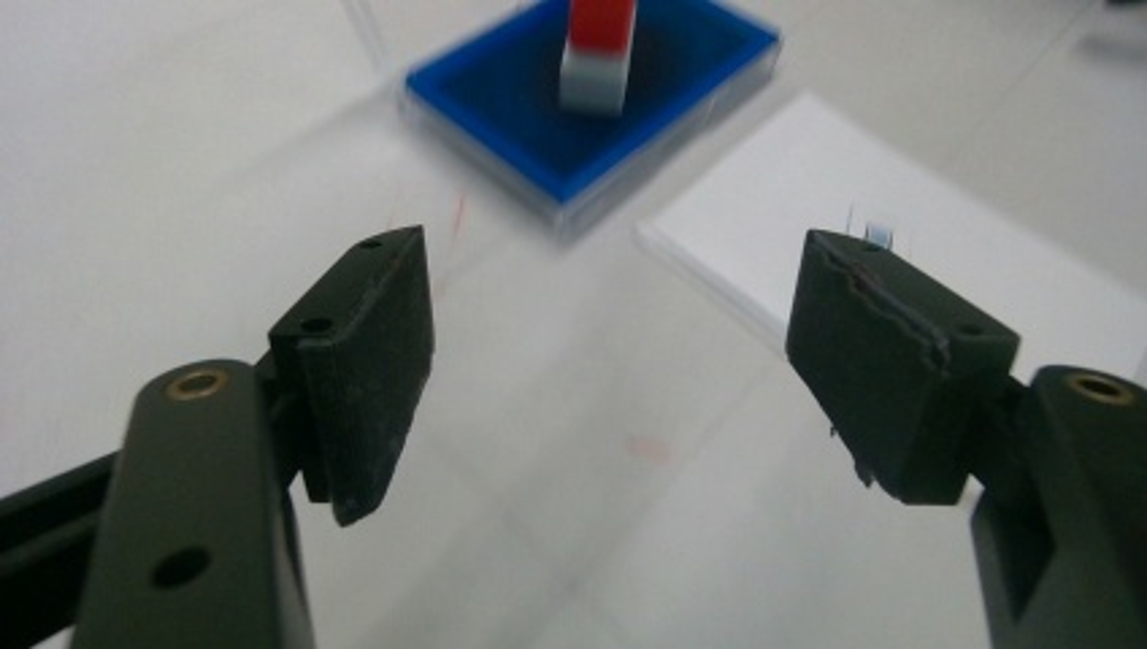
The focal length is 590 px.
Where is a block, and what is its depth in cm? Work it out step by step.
Position in the image: (596, 55)
Endpoints: (562, 50), (630, 59)
Apparent size = √((630 − 562)² + (59 − 50)²) = 69 px
Physical size ≈ 2.4 cm
Depth = focal length × physical size / apparent size = 590 × 2.4 / 69 = 20.5 cm
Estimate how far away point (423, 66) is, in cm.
21.7
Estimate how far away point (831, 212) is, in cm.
21.2
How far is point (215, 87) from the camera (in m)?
0.227
